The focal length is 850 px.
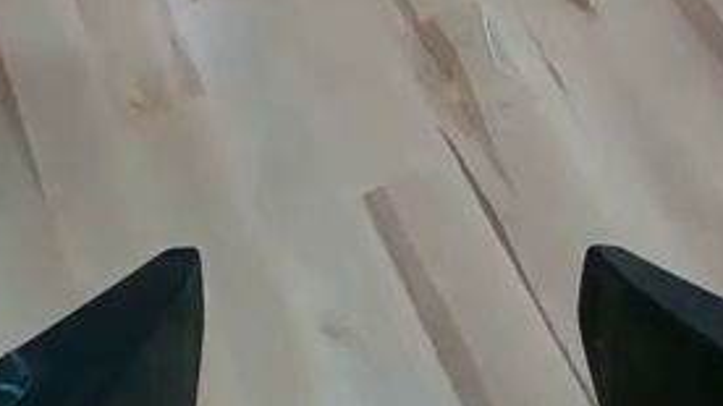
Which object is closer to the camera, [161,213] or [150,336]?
[150,336]

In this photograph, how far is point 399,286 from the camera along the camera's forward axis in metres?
0.352

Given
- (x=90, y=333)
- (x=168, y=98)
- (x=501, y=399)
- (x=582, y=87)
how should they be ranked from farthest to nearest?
(x=168, y=98), (x=582, y=87), (x=501, y=399), (x=90, y=333)

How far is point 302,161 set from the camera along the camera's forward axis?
37.6 centimetres

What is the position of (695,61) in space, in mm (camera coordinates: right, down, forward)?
(143, -61, 366)

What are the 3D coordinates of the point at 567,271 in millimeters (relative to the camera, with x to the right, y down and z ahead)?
(81, 27, 345)

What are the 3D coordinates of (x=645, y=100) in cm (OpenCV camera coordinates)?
(12.0, -4.4, 36.4)

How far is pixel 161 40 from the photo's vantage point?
1.329ft

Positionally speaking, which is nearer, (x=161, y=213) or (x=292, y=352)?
(x=292, y=352)

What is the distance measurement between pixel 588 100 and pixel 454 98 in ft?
0.187

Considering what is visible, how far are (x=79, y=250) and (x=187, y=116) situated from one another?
0.077m

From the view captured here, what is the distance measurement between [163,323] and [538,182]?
29.0 centimetres

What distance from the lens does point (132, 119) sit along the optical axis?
1.291 ft

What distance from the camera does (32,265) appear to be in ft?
1.236

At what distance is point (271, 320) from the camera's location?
355mm

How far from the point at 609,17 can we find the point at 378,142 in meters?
0.117

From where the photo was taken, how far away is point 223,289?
0.361m

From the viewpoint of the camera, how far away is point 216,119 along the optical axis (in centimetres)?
38.8

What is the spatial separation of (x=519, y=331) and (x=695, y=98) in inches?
4.89

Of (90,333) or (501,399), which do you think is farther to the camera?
(501,399)

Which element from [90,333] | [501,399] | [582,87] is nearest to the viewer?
[90,333]

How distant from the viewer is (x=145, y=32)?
0.408 meters

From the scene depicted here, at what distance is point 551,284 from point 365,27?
0.144 meters
